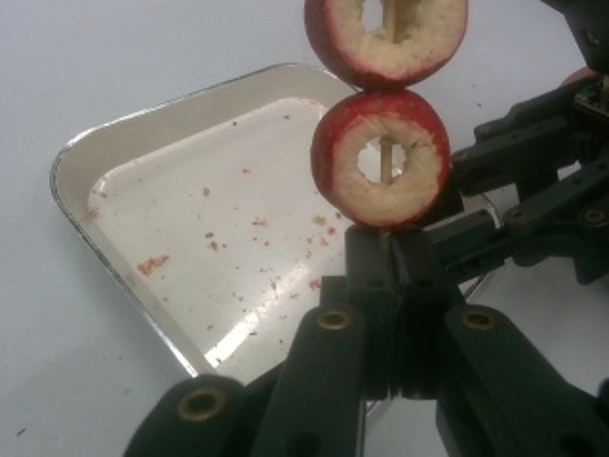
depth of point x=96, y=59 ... 23 cm.
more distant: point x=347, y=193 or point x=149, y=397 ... Point x=149, y=397.
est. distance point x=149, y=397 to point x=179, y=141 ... 11 cm.
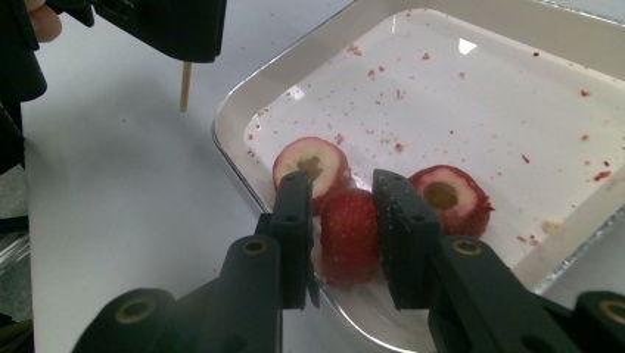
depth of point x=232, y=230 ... 14 cm.
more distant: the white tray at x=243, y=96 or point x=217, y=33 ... The white tray at x=243, y=96.
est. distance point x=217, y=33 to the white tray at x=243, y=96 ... 8 cm.
